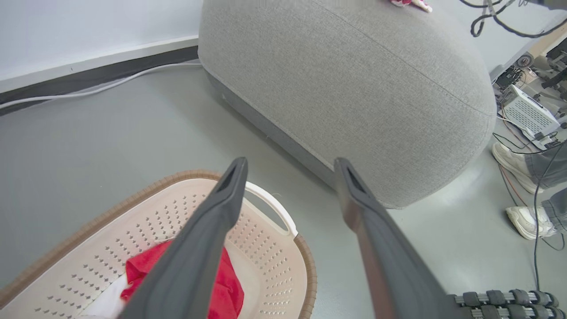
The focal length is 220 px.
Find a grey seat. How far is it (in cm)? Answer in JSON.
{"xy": [355, 79], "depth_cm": 29.2}
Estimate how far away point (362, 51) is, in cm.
28.1
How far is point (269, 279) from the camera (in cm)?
29.4
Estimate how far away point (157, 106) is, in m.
0.452
